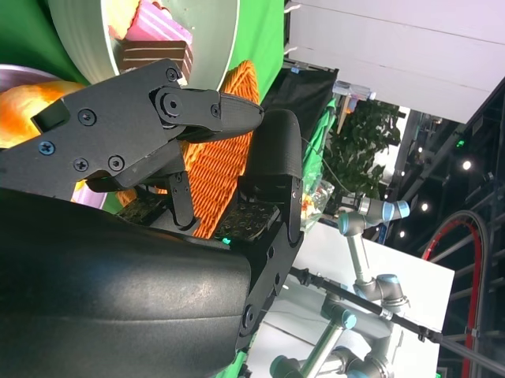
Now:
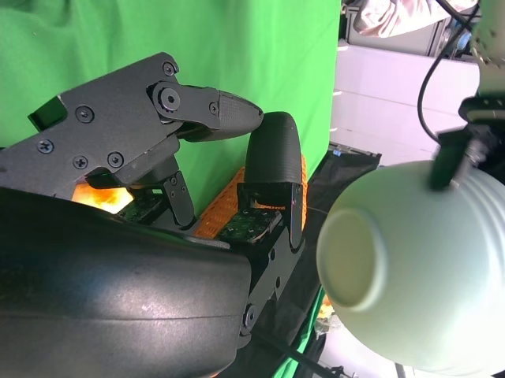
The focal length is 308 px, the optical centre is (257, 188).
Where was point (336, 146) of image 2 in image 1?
[294, 64]
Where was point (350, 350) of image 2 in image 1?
[315, 257]
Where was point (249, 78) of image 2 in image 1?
out of view
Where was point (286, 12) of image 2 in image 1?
out of view
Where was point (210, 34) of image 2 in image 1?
out of view
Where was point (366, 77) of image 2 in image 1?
out of view
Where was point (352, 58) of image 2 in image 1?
out of view
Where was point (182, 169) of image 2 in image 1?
hidden
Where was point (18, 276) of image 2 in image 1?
on the gripper
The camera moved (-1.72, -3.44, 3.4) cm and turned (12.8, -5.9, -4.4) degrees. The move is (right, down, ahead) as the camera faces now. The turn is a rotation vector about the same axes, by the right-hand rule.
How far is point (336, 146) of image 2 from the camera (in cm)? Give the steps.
Match in image 1: (294, 64)
Lens distortion: small
With the camera's turn undone = (294, 64) rotated by (-12.8, 5.9, 4.4) degrees = (330, 141)
Shift in x = 330 - 336 = -6 px, too small to triangulate
Depth ≈ 135.4 cm
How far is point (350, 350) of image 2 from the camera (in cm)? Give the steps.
Match in image 1: (315, 257)
Lens distortion: small
With the camera's turn undone = (315, 257) rotated by (-12.8, 5.9, 4.4) degrees = (346, 344)
Shift in y = 344 - 350 = -6 px, too small to triangulate
Depth ≈ 174.6 cm
